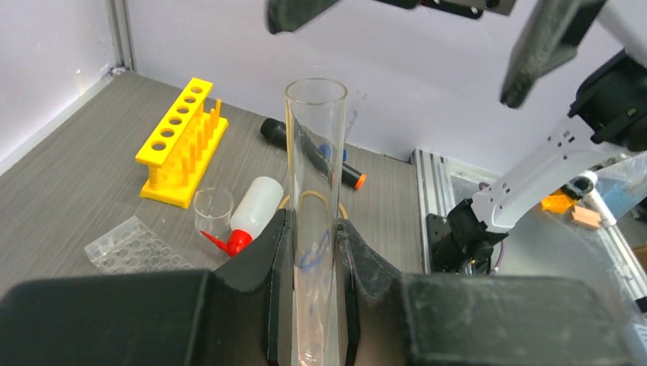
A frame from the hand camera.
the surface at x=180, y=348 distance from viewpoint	1.3 in
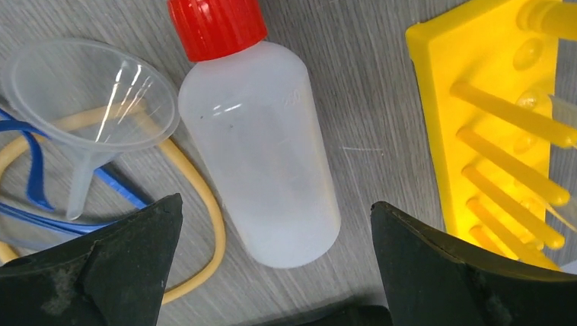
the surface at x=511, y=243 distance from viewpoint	8.5 in
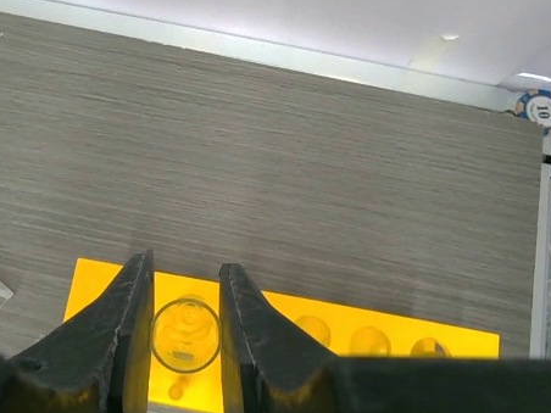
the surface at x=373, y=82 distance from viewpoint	17.2 in
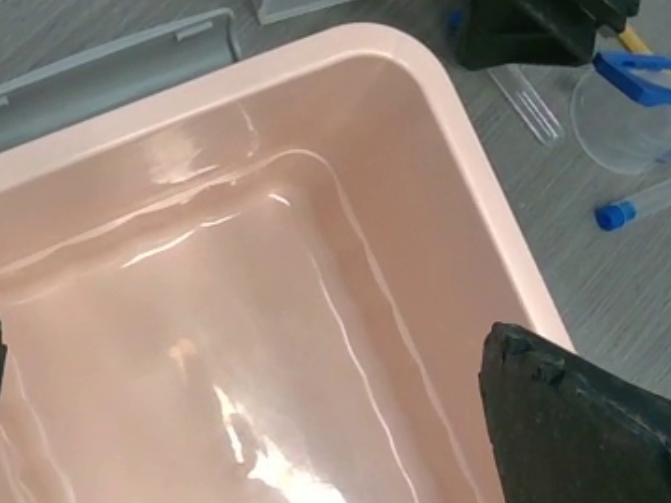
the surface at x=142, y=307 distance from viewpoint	14.9 in
